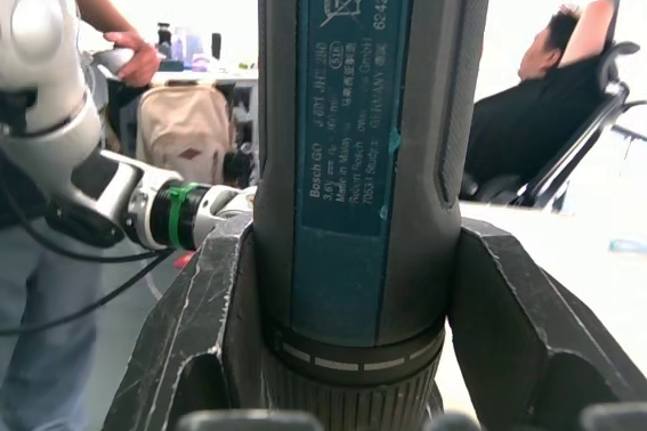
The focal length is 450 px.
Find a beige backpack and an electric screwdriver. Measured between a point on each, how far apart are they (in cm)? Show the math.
Beige backpack: at (186, 135), depth ≈ 119.4 cm
Electric screwdriver: at (369, 53), depth ≈ 6.2 cm
Gap in the image plane ≈ 38.0 cm
Depth gap = 119.4 − 6.2 = 113.2 cm
Total distance = √(gap in the image plane² + depth gap²) = √(38.0² + 113.2²) = 119.4 cm
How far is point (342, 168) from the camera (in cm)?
6.7
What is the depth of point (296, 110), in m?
0.066
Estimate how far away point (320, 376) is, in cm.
8.1
